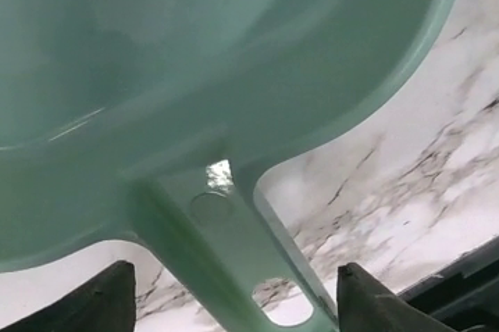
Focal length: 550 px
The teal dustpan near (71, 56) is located sixty-nine millimetres from the end effector's fingertips.
